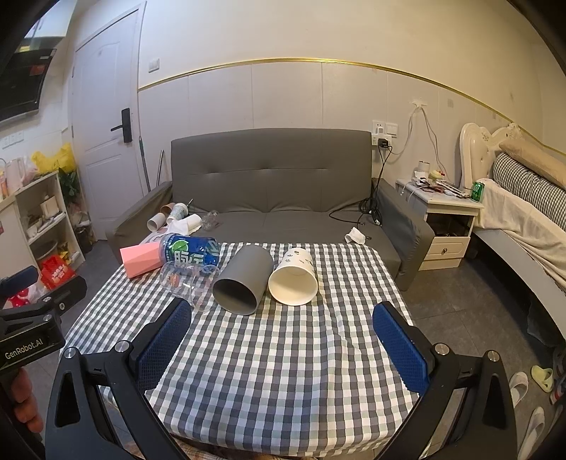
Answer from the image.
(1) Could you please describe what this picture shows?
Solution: It shows a living space where robotic grippers reach towards a table with a checked cloth and several containers on it, with furniture and a door behind.
(2) Is the nightstand located at (446, 219) nearer to the camera than the grey cup located at (242, 281), or the other way round?
Solution: The grey cup.
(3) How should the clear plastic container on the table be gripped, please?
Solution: Please grip it gently by its sides, as it looks thin and could be crushed.
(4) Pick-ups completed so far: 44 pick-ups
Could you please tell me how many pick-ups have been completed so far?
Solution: 44 pick-ups
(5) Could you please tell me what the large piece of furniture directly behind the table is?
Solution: It is a grey sofa.
